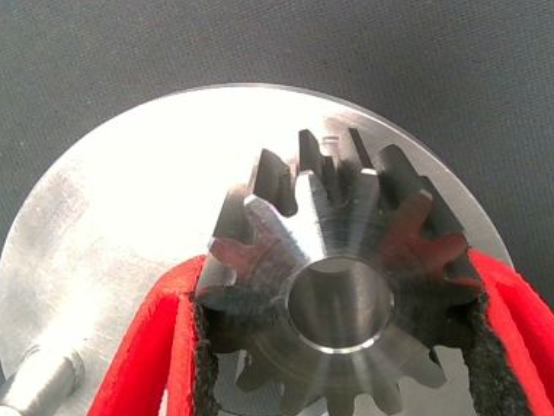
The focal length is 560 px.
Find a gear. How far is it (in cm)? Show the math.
Pixel: (346, 258)
Endpoints: (212, 238), (457, 316)
Size in pixels = sqrt((457 - 212)^2 + (316 - 238)^2) = 257 px
Real size: about 3.8 cm
Depth = focal length * real size / size in pixels = 560 * 3.8 / 257 = 8.3 cm
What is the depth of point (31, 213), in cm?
13.9
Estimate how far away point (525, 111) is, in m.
0.134
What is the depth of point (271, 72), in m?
0.135
